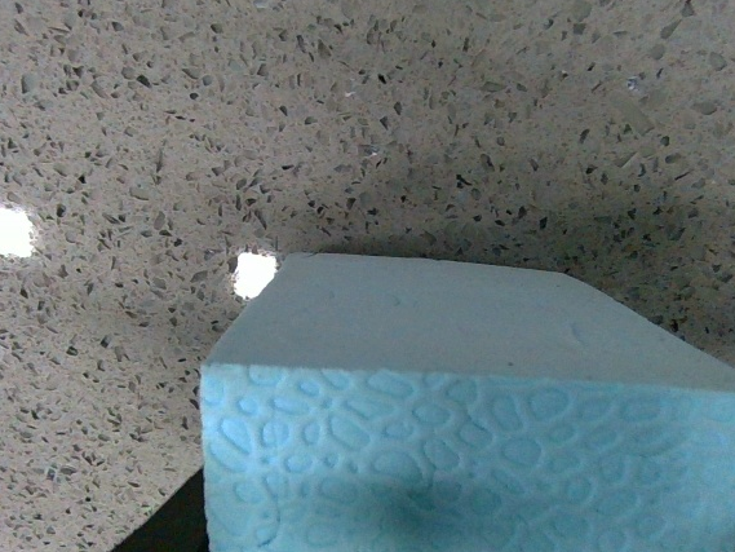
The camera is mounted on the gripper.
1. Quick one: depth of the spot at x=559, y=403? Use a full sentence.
The z-distance from the camera to the spot at x=559, y=403 is 5.3 centimeters.
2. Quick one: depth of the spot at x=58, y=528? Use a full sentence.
The z-distance from the camera to the spot at x=58, y=528 is 13.1 centimeters.
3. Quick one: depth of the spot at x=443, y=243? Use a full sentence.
The z-distance from the camera to the spot at x=443, y=243 is 10.8 centimeters.
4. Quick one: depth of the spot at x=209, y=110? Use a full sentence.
The z-distance from the camera to the spot at x=209, y=110 is 10.4 centimeters.
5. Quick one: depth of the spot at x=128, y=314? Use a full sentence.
The z-distance from the camera to the spot at x=128, y=314 is 11.6 centimeters.
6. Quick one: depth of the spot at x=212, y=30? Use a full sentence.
The z-distance from the camera to the spot at x=212, y=30 is 10.1 centimeters.
